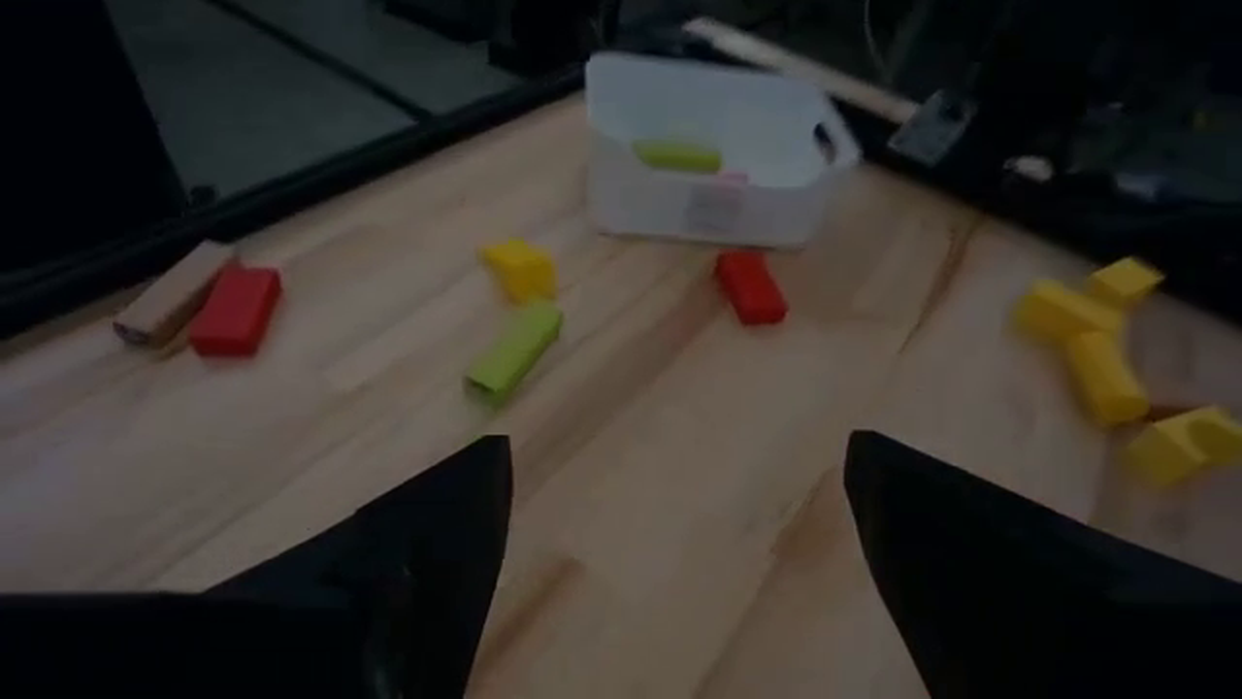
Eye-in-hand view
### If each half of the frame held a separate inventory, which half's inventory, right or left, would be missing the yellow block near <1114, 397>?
left

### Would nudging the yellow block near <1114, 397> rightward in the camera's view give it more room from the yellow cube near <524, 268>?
yes

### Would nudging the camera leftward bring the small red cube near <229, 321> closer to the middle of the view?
yes

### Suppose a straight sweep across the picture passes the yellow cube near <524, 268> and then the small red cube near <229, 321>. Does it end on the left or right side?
left

